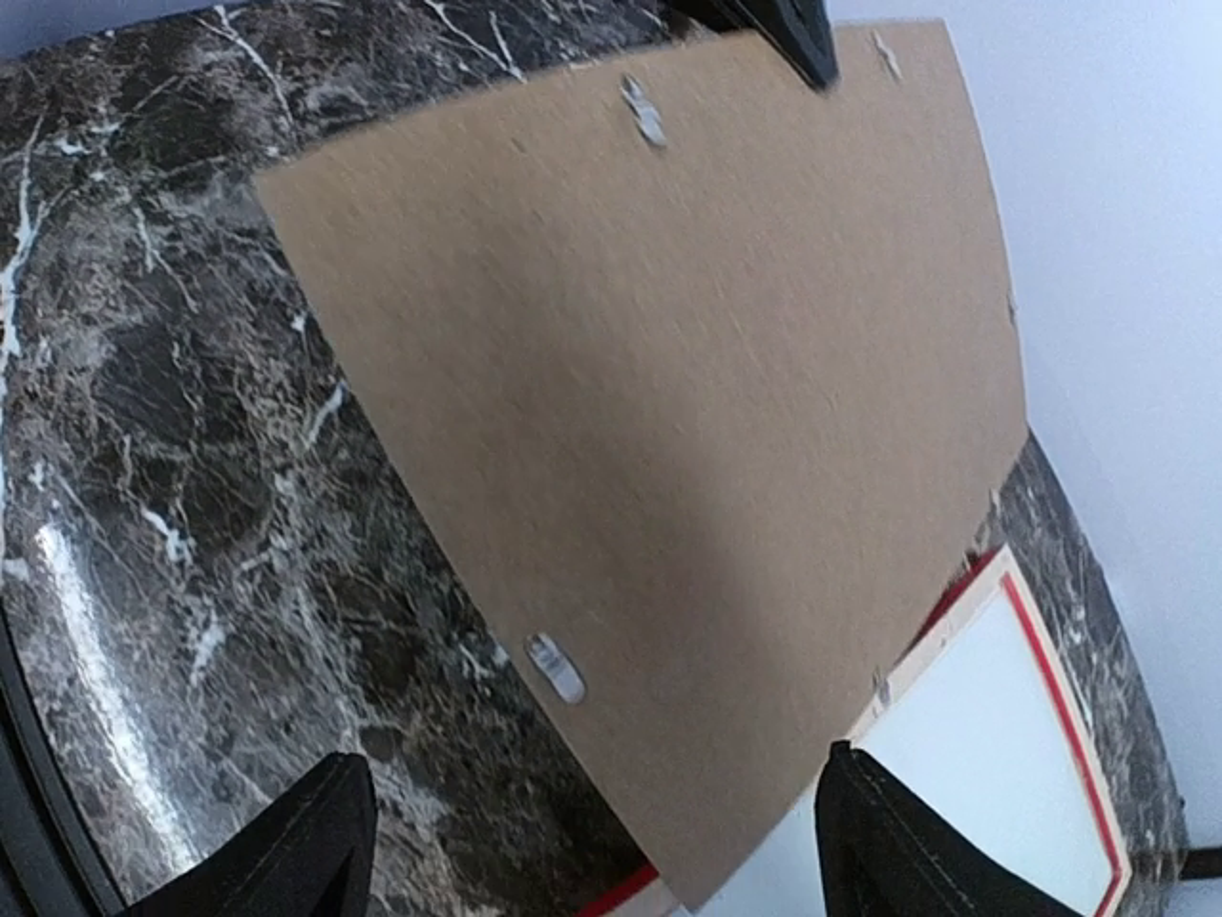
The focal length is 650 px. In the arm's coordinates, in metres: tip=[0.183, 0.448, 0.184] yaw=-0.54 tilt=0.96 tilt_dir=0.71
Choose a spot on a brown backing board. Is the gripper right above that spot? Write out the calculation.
Brown backing board: at (690, 392)
Where the gripper would land: (425, 762)
Gap right in the image ≈ 0.046 m
Gap up in the image ≈ 0.104 m
Image right, in the arm's axes = (cos(yaw), sin(yaw)) = (cos(-0.54), sin(-0.54)) = (0.858, -0.514)
Image up, in the arm's axes = (-sin(yaw), cos(yaw)) = (0.514, 0.858)
Move = gap right × image right + gap up × image up = 0.046 × (0.858, -0.514) + 0.104 × (0.514, 0.858) = (0.093, 0.066) m
Goal = tip + move = (0.183, 0.448) + (0.093, 0.066) = (0.276, 0.514) m
Length of the move = √(0.093² + 0.066²) = 0.114 m
Lined up (within 0.02 m)? 0.114 ≥ 0.02, so no
